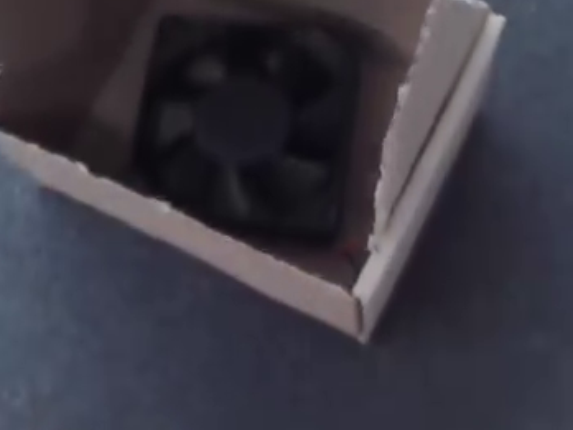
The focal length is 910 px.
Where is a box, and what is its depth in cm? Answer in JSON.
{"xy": [56, 12], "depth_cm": 34.9}
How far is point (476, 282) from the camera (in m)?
0.386
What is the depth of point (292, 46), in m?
0.375
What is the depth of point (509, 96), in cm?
39.6
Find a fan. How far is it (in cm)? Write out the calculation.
Location: (244, 132)
Edges: (141, 112), (350, 138)
Size in pixels = √((350 − 141)² + (138 − 112)²) = 211 px
Physical size ≈ 9.1 cm
Depth = focal length × physical size ÷ size in pixels = 910 × 9.1 ÷ 211 = 39.2 cm
